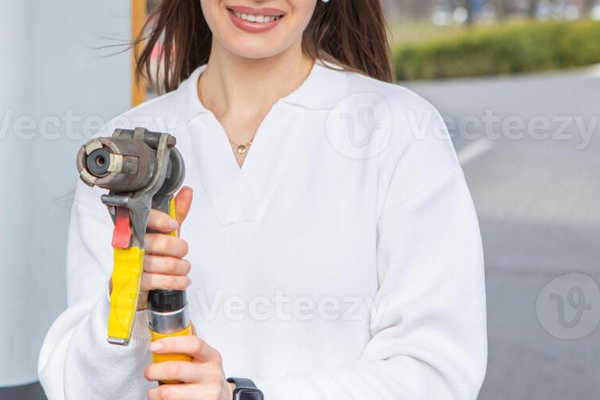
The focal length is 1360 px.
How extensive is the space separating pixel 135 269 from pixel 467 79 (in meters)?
31.4

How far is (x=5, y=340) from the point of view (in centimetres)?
307

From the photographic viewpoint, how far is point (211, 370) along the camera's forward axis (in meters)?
1.97

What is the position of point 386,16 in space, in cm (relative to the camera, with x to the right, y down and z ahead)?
(16, -33, 247)

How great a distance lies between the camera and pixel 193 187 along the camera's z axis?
228 centimetres

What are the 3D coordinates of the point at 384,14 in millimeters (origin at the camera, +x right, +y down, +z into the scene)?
(158, -345, 2540)

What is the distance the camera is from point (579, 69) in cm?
3651

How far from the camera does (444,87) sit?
29.8 meters

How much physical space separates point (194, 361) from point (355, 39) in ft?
2.55

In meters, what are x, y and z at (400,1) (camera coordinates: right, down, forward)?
(3.31, -6.55, 44.92)

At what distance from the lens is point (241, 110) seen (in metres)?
2.34

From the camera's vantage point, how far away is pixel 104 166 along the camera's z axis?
1.77 m

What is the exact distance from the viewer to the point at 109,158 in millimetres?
1775

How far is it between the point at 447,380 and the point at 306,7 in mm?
646

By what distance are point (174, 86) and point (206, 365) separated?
775mm

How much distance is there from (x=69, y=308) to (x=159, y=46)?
0.73 metres

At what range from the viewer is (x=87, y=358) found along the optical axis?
2063 mm
